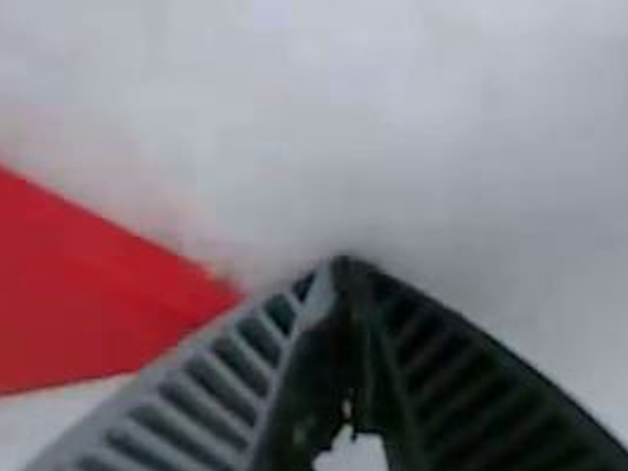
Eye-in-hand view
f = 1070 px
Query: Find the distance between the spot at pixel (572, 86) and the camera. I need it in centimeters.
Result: around 10.3 cm
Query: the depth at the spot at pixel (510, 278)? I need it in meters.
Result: around 0.117 m
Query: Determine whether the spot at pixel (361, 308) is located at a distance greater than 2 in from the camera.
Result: yes
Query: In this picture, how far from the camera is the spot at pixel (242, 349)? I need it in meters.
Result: around 0.110 m
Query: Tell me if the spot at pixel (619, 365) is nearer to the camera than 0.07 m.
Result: no
